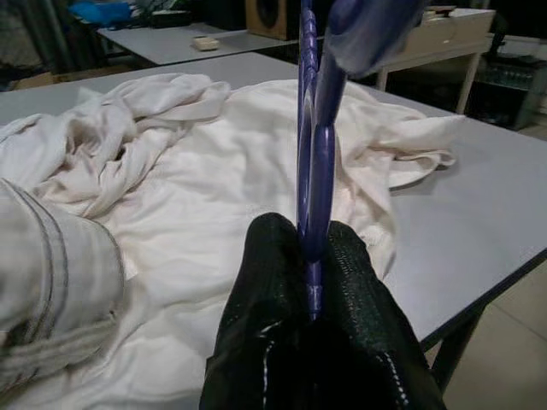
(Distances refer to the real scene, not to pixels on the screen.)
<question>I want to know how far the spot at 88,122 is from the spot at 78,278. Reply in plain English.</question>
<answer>About 0.219 m.</answer>
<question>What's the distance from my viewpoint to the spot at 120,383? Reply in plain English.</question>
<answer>It's roughly 0.158 m from the lens.</answer>
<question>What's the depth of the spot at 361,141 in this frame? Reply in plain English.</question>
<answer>Depth: 0.303 m.</answer>
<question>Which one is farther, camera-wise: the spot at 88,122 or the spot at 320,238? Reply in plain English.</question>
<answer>Probably the spot at 88,122.</answer>
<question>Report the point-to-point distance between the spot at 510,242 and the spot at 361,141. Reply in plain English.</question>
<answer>I get 0.137 m.</answer>
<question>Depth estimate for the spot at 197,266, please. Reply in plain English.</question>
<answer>Looks like 0.221 m.</answer>
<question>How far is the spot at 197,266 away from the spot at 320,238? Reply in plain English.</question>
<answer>The distance is about 0.162 m.</answer>
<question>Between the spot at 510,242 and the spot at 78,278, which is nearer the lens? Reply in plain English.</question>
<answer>The spot at 78,278 is nearer.</answer>
